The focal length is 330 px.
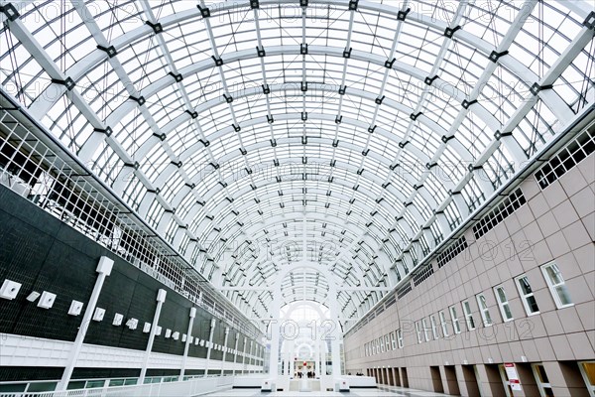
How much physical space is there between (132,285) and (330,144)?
65.6 ft

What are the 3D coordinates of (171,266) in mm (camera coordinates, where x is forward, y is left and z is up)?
(27984, 10588, -5689)

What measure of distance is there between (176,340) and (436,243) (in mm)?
23780

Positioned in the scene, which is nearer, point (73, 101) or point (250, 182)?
point (73, 101)

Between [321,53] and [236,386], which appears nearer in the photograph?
[321,53]

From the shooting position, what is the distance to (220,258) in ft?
136

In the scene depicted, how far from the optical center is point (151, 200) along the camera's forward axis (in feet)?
78.3

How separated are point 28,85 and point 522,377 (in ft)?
88.3

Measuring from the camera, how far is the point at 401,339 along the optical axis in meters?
36.3

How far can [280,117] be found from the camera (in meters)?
28.1

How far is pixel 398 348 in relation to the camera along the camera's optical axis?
122 feet

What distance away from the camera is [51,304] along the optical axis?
1343 centimetres

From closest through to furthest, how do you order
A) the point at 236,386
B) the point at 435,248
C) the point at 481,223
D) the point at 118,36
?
the point at 118,36
the point at 481,223
the point at 435,248
the point at 236,386

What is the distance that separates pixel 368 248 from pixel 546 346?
31.1 meters

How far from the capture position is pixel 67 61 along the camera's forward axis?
15.6m

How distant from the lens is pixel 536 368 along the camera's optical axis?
54.3 feet

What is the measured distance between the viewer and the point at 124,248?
67.0 feet

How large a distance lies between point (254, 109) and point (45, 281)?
18860 millimetres

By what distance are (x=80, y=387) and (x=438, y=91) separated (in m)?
25.9

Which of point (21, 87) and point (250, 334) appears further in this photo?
point (250, 334)

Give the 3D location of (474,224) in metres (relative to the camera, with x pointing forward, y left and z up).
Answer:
(21.59, -11.44, -1.70)

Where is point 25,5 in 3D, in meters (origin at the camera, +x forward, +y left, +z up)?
(12.39, 10.09, 7.15)

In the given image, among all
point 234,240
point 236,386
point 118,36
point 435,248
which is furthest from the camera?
point 234,240
